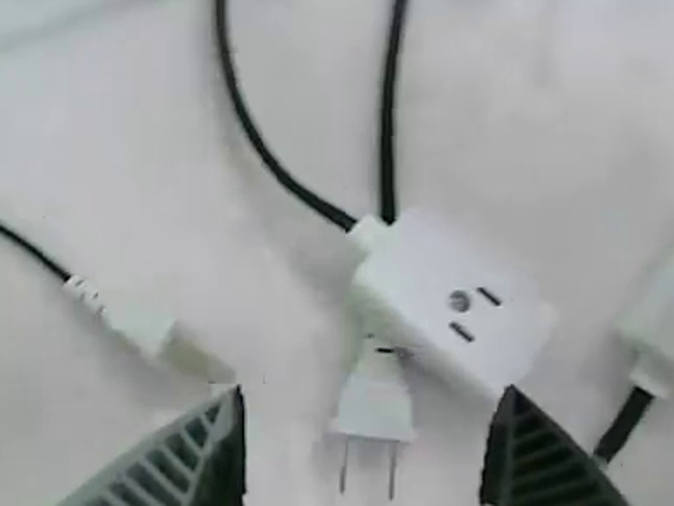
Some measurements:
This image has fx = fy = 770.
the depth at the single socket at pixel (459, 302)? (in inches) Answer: 7.7
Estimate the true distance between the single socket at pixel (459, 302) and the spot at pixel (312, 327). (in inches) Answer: 1.7
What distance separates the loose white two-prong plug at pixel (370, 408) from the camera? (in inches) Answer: 8.0
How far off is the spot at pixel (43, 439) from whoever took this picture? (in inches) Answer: 8.6
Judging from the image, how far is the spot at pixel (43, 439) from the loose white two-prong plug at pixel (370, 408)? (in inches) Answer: 3.8
